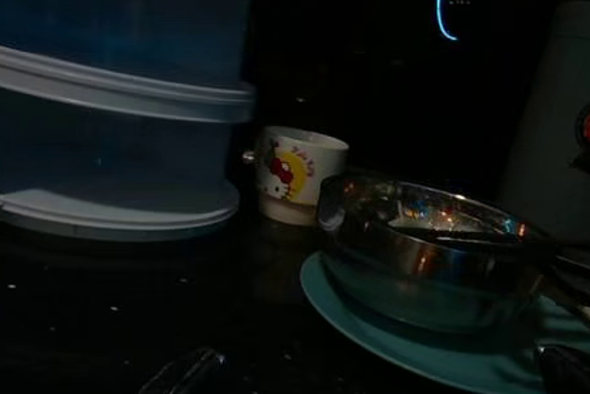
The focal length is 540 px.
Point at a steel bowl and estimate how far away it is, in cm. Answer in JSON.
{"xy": [418, 281], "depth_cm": 31.9}
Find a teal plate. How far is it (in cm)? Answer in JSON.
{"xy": [492, 364], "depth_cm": 35.1}
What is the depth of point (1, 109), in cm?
36.6
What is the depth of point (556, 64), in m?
0.458
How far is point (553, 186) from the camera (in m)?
0.465
